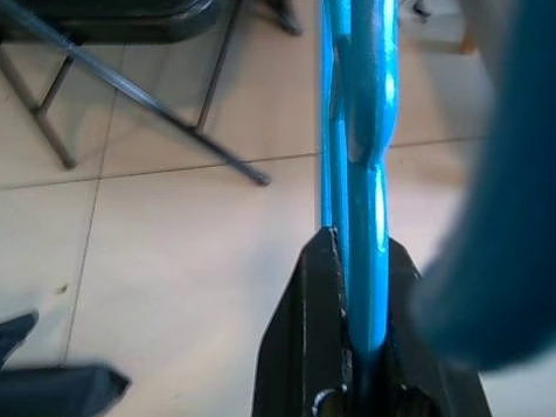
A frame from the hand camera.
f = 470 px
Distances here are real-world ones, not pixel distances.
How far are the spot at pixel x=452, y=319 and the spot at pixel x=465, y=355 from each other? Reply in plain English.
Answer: ~0.006 m
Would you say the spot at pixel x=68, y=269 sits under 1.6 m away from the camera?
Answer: yep
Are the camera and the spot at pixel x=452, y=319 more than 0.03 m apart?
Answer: yep
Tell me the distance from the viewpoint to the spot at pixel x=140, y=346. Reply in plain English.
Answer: Close to 0.838 m.
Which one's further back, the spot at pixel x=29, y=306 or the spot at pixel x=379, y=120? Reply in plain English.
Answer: I'd go with the spot at pixel x=29, y=306.
